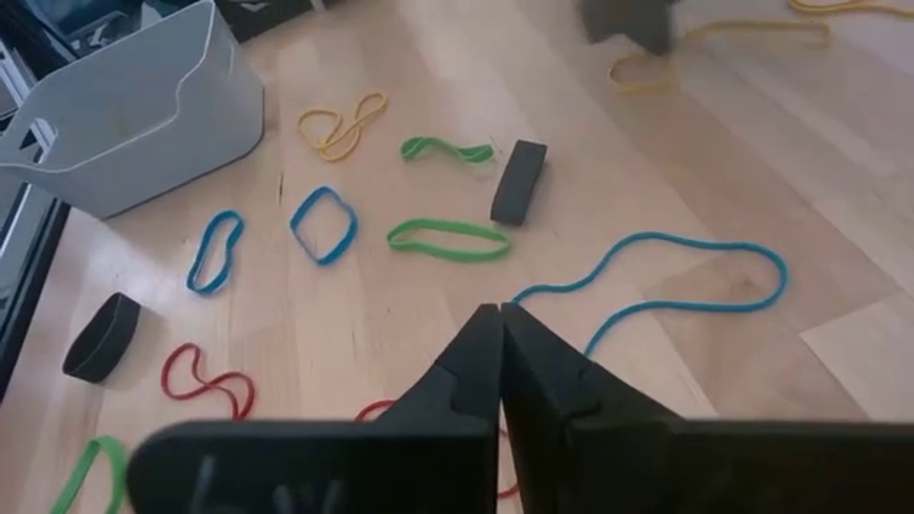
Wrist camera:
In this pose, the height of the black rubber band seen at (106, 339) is 19 millimeters.
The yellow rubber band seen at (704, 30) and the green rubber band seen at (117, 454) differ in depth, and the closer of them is the green rubber band.
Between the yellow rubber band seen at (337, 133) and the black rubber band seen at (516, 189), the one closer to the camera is the black rubber band.
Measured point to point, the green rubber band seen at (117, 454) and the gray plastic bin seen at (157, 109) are 356 millimeters apart.
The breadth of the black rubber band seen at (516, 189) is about 21 millimeters.
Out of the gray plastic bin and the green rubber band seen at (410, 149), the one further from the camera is the gray plastic bin.
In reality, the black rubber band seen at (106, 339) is 30 millimeters wide.
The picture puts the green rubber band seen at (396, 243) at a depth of 296 millimeters.
